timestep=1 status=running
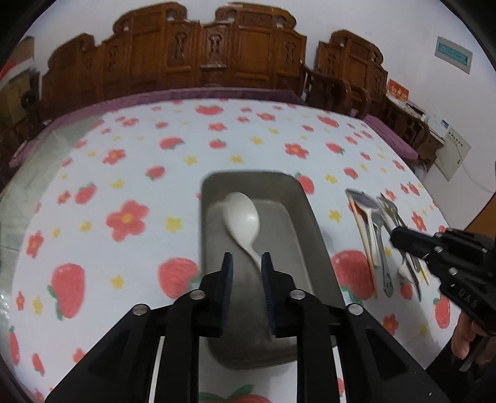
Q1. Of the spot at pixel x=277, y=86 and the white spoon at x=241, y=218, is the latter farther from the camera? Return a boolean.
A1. false

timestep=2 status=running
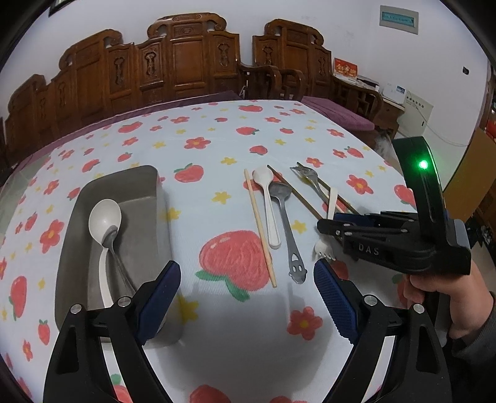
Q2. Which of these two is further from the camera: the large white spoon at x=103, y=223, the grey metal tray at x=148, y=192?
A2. grey metal tray

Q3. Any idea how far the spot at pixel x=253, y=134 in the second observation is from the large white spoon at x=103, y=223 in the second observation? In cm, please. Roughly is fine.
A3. 35

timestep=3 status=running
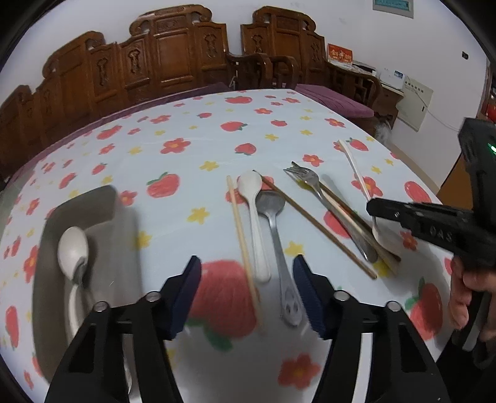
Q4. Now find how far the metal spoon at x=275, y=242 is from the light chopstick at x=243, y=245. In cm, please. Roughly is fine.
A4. 3

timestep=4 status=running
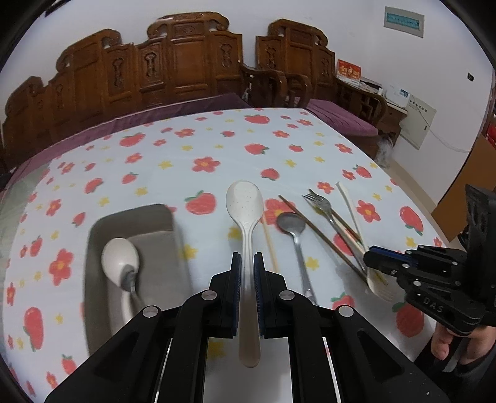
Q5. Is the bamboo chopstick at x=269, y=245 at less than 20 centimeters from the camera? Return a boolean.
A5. false

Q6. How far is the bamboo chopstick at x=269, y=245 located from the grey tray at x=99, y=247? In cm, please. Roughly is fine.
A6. 24

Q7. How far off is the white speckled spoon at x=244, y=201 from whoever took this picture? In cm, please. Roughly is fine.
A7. 15

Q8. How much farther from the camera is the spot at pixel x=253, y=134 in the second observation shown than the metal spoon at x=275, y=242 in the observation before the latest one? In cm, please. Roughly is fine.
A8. 22

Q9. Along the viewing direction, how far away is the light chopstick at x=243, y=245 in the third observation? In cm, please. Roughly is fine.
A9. 19

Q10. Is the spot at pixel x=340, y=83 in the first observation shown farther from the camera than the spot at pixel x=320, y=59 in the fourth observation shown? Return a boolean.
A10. false

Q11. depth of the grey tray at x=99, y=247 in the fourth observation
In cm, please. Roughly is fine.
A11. 19

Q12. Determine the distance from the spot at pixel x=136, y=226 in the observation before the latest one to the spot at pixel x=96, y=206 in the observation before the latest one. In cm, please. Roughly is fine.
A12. 6

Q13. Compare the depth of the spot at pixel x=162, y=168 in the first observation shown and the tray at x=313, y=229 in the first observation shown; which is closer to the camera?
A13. tray at x=313, y=229 in the first observation shown

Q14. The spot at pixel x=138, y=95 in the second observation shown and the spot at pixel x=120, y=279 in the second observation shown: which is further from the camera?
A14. spot at pixel x=138, y=95 in the second observation shown

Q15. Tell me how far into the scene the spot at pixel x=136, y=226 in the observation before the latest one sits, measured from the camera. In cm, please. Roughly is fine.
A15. 20

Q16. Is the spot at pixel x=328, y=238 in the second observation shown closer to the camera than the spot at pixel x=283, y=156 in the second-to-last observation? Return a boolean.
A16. true

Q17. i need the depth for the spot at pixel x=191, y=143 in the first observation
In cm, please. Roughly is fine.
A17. 36

